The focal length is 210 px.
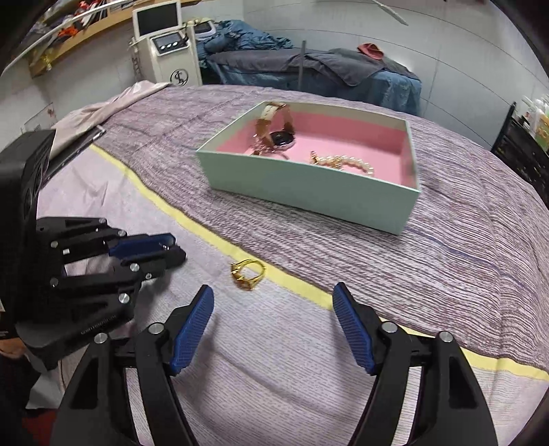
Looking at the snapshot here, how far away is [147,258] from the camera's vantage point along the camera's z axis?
134 millimetres

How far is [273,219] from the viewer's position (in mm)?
185

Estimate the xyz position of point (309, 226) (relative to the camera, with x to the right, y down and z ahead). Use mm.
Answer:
(29, -3, 175)

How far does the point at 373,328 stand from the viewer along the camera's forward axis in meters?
0.074

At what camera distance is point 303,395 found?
92mm

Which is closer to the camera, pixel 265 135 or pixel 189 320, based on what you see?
pixel 189 320

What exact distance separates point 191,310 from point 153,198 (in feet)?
0.591

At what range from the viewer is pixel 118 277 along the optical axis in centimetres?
10.6

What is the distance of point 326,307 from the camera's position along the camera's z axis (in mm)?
130

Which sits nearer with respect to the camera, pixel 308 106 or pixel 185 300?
pixel 185 300

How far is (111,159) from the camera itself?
0.276 m

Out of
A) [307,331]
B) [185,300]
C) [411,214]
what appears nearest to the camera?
[307,331]

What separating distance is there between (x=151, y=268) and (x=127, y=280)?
0.079 feet

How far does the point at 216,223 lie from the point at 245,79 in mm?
1323

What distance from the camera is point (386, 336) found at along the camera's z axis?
0.067 meters

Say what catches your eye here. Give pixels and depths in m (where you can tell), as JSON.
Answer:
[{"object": "box", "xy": [309, 189], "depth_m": 0.165}, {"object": "white machine", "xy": [165, 48]}]

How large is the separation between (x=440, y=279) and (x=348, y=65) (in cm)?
83.6

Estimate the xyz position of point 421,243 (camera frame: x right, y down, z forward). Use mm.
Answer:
(126, 10, 149)
